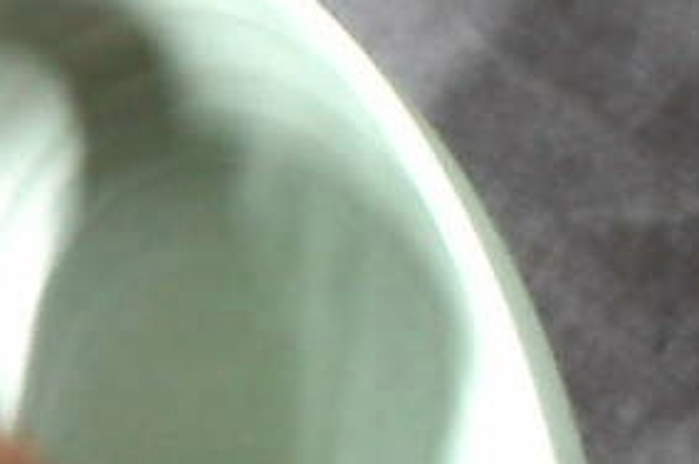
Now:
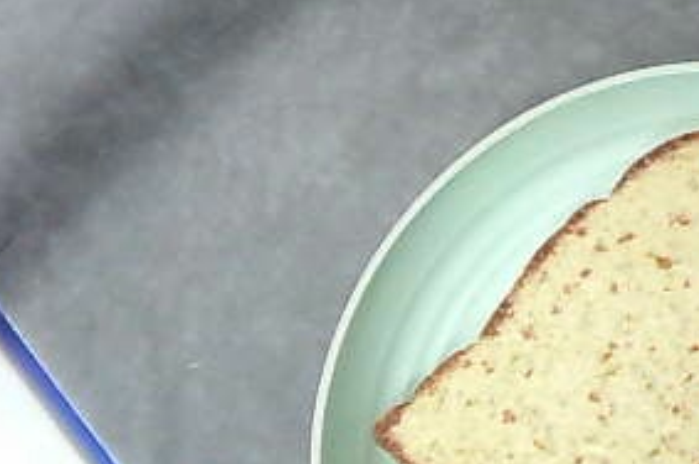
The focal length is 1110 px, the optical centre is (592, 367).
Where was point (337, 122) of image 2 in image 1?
hidden
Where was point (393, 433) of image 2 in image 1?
out of view
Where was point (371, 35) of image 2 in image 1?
out of view
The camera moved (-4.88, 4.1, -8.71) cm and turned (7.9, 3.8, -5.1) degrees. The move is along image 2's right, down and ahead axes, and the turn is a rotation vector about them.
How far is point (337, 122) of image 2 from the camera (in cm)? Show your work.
Same point in image 1: hidden, so can't triangulate
Estimated depth ≈ 40.6 cm
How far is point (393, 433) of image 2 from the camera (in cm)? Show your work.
Same point in image 1: out of view, so can't triangulate
Estimated depth ≈ 32.3 cm
